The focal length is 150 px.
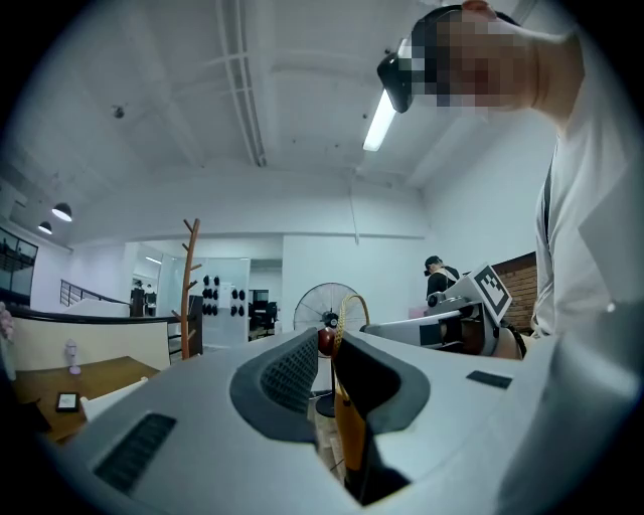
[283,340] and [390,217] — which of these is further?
[390,217]

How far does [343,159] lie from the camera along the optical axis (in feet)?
7.21

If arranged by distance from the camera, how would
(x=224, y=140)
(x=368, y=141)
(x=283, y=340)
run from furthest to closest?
1. (x=224, y=140)
2. (x=368, y=141)
3. (x=283, y=340)

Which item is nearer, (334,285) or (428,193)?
(334,285)

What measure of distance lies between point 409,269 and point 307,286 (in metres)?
1.55

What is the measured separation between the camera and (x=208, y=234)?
1940mm

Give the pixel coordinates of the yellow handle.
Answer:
(349, 434)

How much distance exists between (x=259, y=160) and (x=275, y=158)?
275 millimetres

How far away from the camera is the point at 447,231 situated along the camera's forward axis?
78.99 inches

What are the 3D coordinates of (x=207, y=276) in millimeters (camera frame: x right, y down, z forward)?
(-3052, 542, 3439)

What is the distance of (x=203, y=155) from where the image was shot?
2040mm

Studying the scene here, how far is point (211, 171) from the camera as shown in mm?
2175

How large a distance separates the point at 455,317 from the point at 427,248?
8.906 ft

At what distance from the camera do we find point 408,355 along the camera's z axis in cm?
6.2

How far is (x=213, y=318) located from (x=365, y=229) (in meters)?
4.08

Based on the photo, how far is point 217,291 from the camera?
339.9 centimetres

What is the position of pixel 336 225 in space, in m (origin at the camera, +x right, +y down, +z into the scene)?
(0.188, -0.429, 2.147)

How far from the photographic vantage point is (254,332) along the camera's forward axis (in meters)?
4.52
